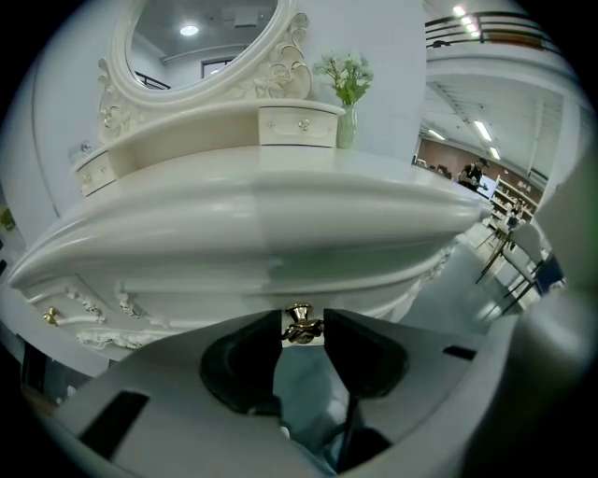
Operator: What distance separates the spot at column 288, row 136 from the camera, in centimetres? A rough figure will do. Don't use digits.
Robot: twenty-four centimetres
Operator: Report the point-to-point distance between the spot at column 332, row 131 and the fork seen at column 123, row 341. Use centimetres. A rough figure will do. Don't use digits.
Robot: not in view
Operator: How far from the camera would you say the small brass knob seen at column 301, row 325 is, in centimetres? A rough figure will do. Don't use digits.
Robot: nine centimetres
